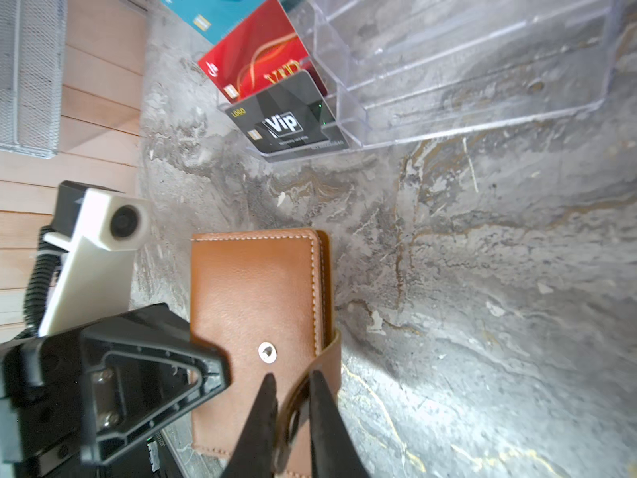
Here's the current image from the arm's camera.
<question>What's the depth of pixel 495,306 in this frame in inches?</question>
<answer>5.0 in.</answer>
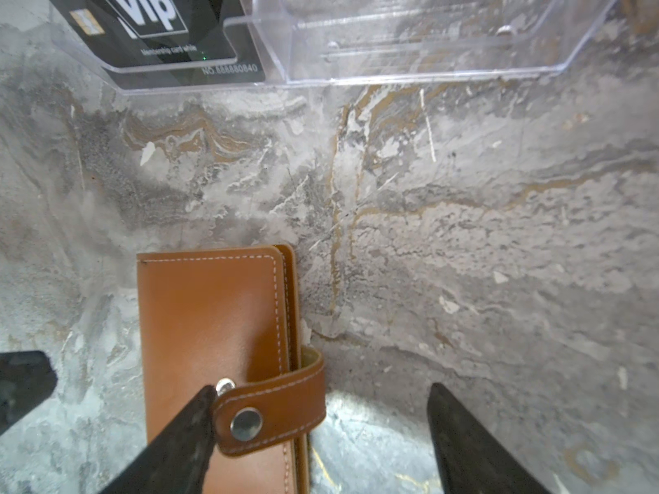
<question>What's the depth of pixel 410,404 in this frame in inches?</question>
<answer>4.3 in.</answer>
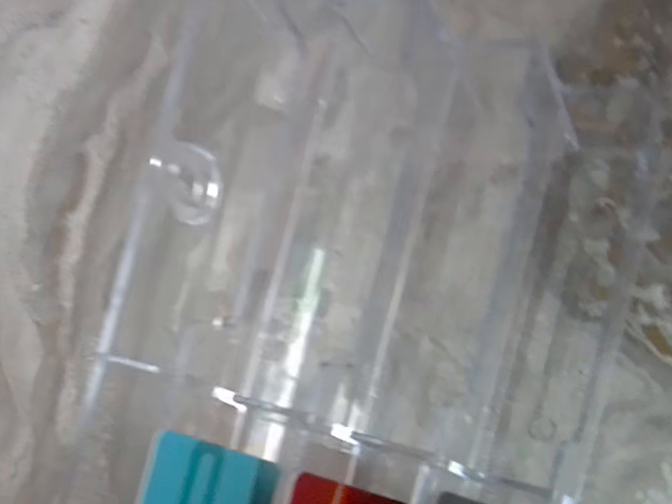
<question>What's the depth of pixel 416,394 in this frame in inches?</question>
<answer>9.1 in.</answer>
